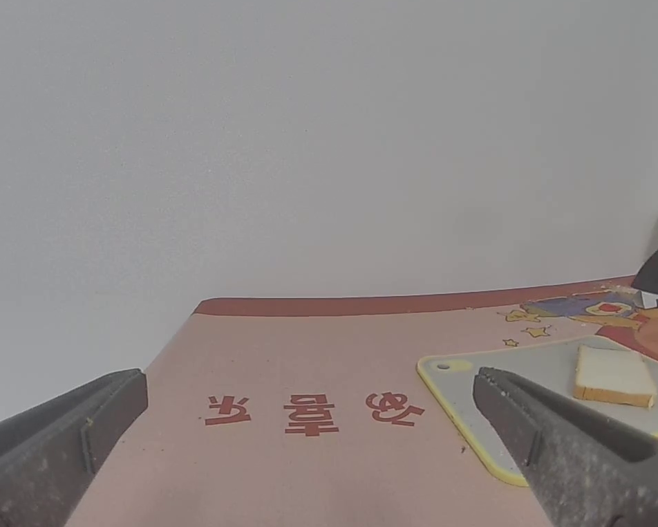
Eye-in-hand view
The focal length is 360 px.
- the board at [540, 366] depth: 36.2 centimeters.
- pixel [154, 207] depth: 59.3 centimeters.
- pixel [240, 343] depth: 44.1 centimeters.
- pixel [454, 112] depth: 62.6 centimeters.
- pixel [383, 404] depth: 31.6 centimeters.
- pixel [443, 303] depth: 61.5 centimeters.
